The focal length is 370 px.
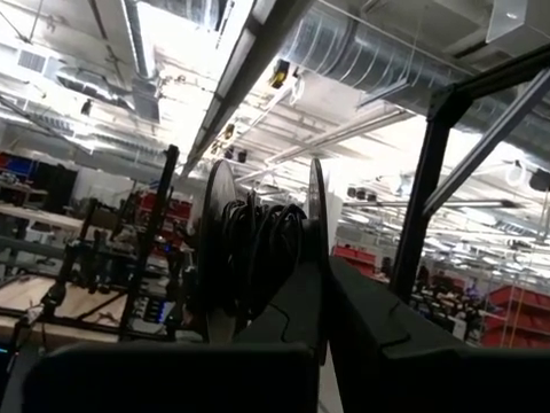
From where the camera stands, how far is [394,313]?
0.07 meters

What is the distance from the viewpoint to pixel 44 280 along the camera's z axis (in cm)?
251.6

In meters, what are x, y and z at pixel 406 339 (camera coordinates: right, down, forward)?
(0.021, 0.022, 0.059)

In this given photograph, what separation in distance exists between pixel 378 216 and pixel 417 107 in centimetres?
261.8

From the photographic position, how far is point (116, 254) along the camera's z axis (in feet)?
9.50

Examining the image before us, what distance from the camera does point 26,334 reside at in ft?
5.74

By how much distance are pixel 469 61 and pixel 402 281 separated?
273.0cm

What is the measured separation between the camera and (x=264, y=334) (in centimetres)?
6.2

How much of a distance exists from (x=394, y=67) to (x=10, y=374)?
2891 mm

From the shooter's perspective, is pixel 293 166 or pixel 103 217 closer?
pixel 103 217

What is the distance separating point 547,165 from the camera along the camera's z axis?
316.5cm

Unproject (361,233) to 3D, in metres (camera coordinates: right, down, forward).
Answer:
(1.267, 0.393, 5.375)

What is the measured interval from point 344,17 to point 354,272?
8.908ft

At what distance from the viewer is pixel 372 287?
8.1 cm

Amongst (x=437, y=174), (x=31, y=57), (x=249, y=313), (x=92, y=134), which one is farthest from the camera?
(x=92, y=134)

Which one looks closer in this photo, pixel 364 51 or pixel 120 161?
pixel 364 51

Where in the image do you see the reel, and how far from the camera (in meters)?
(316,246), 0.106 meters

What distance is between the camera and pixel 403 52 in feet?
8.43
